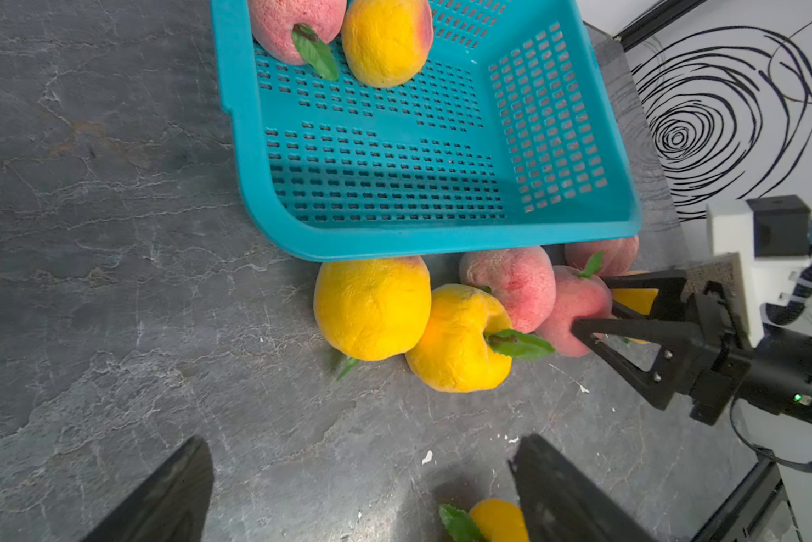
Operator: how far left or right do the fingers have to go to be in line with the turquoise basket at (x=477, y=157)
(Unit: centimetres) Use a full sentence.
Robot: The side offset from the fingertips to the turquoise basket works out to 12 cm to the right.
Operator: Along the approach direction, how far is the turquoise basket past the fingertips (centimetres)? Use a full sentence.
Robot: Measured along the approach axis, the fingertips are short of the turquoise basket by 33 cm.
Operator: is the gripper right of the pink peach at (x=583, y=295)
Answer yes or no.
Robot: no
